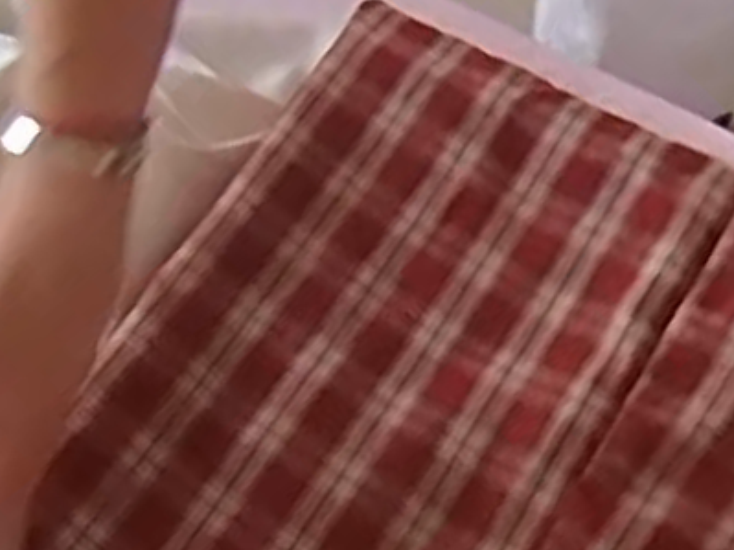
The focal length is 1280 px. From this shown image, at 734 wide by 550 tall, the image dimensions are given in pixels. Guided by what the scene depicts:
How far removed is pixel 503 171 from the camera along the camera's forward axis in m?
0.550

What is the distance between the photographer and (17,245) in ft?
1.237

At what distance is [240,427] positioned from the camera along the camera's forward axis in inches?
19.13

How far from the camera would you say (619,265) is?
1.735ft

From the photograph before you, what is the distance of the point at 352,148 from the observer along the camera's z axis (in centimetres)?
54.8

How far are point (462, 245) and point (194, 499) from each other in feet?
0.510

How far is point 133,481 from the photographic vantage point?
0.468 m

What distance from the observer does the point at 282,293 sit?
1.686ft

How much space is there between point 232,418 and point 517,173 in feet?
0.538

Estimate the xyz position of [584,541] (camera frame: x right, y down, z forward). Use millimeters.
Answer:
(77, 96, 467)

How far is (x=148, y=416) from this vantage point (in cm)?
47.8

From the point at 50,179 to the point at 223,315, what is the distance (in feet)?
0.457

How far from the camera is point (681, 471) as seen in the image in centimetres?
48.7

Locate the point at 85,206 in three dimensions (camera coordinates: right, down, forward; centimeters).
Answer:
(-8.5, -2.1, 38.0)

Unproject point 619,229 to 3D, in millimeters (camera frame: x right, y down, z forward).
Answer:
(103, -19, 538)
